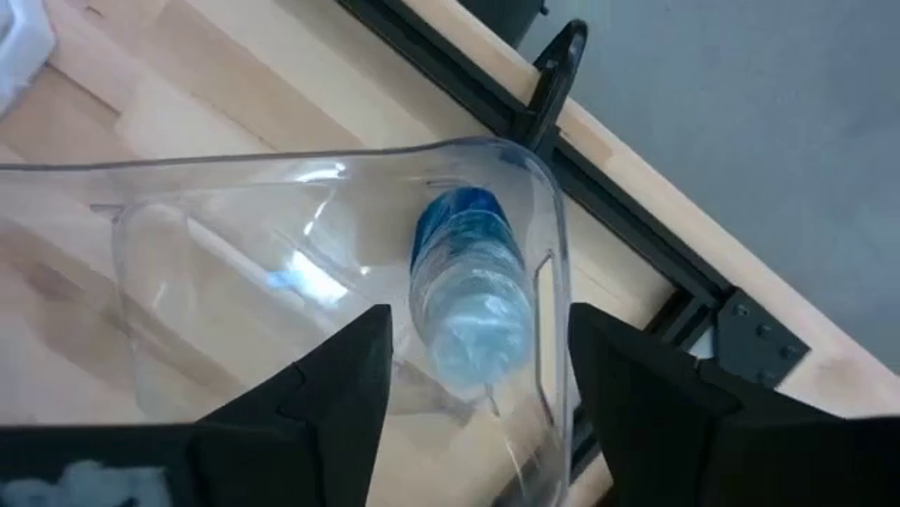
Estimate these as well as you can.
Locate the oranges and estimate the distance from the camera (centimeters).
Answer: not visible
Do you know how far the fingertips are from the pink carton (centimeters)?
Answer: not in view
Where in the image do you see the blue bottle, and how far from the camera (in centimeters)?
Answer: (471, 288), 11.4 centimetres
